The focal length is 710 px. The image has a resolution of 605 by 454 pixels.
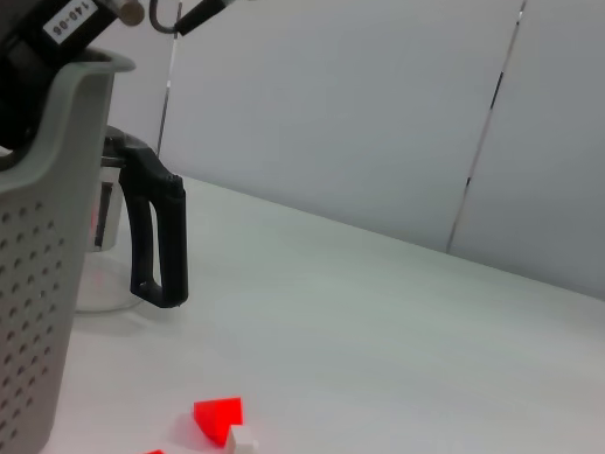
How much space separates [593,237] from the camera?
83.4 cm

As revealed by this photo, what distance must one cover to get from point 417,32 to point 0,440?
67.5 centimetres

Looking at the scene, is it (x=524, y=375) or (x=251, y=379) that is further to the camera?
(x=524, y=375)

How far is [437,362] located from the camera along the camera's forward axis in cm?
55.7

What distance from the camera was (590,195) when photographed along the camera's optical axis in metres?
0.824

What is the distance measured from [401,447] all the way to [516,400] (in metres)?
0.139

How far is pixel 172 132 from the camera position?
925mm

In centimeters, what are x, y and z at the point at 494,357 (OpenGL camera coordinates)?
(16.1, -11.0, -59.3)

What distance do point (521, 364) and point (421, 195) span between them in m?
0.326

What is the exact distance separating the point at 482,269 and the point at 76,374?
1.727ft

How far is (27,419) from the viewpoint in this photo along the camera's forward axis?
0.308 metres

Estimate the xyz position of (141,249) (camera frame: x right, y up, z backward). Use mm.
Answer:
(-112, -16, -496)

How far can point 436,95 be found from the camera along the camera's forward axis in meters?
0.843

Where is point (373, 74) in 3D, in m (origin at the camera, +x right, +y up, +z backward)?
(0.084, 0.182, -0.853)

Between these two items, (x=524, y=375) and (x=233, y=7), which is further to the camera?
(x=233, y=7)

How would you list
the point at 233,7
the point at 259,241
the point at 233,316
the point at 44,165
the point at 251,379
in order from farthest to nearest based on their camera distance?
the point at 233,7, the point at 259,241, the point at 233,316, the point at 251,379, the point at 44,165

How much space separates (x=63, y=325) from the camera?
0.320m

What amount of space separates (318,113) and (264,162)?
0.308ft

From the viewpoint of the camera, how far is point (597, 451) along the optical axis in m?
0.484

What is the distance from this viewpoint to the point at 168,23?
88.2 cm

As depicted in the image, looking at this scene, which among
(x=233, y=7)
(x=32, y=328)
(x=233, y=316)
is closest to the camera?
(x=32, y=328)

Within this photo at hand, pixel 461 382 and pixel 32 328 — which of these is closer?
pixel 32 328

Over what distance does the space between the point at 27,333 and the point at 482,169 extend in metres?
0.658
